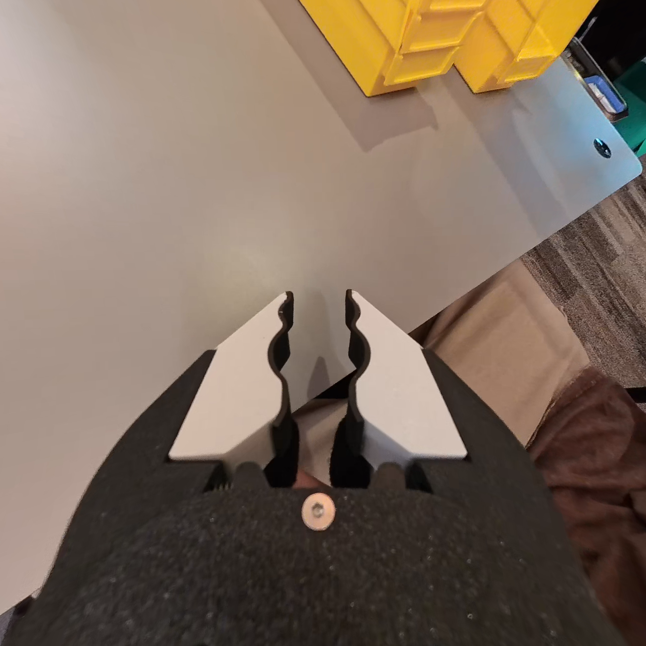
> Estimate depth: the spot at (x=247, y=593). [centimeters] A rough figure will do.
Approximately 4 cm.
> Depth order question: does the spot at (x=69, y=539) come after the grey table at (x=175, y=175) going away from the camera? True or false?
false
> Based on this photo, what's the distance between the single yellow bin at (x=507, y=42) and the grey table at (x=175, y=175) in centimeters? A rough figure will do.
roughly 37 cm
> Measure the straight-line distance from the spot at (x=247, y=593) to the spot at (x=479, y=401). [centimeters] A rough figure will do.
My estimate is 7 cm.
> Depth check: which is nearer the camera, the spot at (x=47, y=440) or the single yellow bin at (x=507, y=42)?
The spot at (x=47, y=440) is closer.
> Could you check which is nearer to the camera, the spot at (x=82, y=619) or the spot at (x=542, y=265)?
The spot at (x=82, y=619), by the look of it.
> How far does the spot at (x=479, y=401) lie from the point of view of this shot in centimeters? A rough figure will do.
8 cm, roughly.
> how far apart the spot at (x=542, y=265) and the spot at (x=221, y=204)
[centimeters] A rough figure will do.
My estimate is 155 cm.
